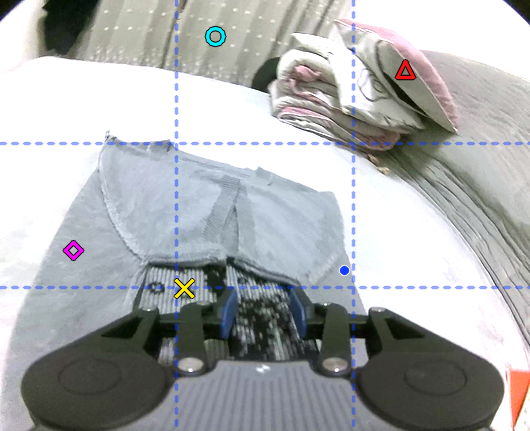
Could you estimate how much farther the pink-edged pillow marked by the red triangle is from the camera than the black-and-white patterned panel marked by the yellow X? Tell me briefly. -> 12.6 inches farther.
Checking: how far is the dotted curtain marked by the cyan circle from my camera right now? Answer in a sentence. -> That's 61.8 inches.
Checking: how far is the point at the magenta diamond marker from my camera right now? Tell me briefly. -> Looks like 6.2 inches.
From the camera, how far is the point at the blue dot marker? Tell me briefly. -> Depth: 9.9 inches.
